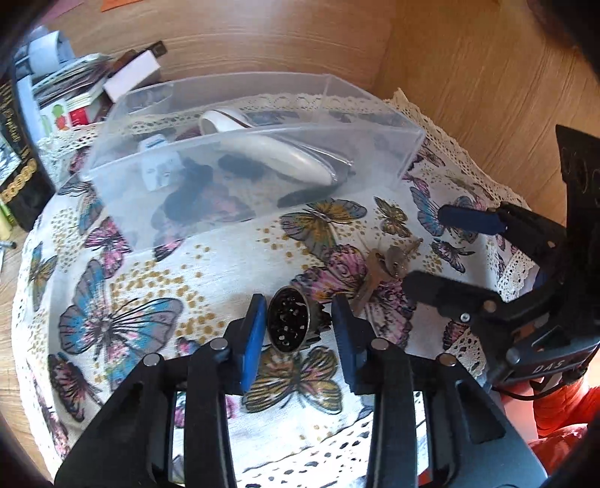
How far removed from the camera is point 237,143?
0.106m

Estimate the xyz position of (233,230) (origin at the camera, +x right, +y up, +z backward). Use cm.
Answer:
(-4.6, 0.8, -15.3)

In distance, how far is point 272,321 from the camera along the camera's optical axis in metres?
0.116

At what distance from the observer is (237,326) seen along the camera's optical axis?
0.091m

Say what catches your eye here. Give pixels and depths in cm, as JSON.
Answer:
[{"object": "butterfly-print cloth", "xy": [210, 262], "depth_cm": 13.6}, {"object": "small oval metal container", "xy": [288, 323], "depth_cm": 11.3}]

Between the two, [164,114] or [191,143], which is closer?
[191,143]

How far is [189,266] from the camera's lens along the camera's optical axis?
0.131 meters

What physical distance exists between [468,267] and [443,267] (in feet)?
0.114

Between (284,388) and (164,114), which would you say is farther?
(164,114)

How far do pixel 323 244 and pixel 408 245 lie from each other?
0.077m

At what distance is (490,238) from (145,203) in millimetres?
305

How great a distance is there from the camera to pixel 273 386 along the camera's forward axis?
10.1 centimetres

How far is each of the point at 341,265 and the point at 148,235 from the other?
5.13 inches

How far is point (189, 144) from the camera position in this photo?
3.62 inches

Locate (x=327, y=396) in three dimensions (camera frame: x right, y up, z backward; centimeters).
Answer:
(1.4, -8.2, -10.2)

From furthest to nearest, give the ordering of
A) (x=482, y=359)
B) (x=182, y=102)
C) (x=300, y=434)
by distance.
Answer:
(x=182, y=102) → (x=482, y=359) → (x=300, y=434)

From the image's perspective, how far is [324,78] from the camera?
0.240 metres

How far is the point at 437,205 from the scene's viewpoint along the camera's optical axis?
0.227m
